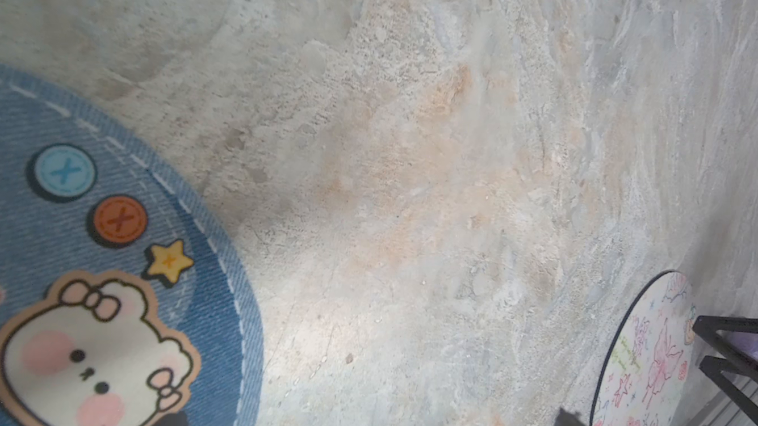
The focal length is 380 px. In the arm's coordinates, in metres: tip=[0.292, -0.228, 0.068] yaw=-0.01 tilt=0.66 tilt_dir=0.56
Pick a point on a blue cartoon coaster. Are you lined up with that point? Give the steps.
Blue cartoon coaster: at (51, 307)
Going straight down, the gripper lands at: (293, 328)
Error right in the image: about -0.067 m
Error up in the image: about 0.023 m
Image right, in the arm's axes = (cos(yaw), sin(yaw)) = (cos(-0.01), sin(-0.01)) = (1.000, -0.010)
Image up, in the arm's axes = (-sin(yaw), cos(yaw)) = (0.010, 1.000)
Move = error right * image right + error up * image up = -0.067 * (1.000, -0.010) + 0.023 * (0.010, 1.000) = (-0.067, 0.024) m
Goal = tip + move = (0.292, -0.228) + (-0.067, 0.024) = (0.225, -0.204) m
Distance to move = sqrt((-0.067)^2 + 0.024^2) = 0.071 m
Lined up (within 0.02 m)? 0.071 >= 0.02, so no
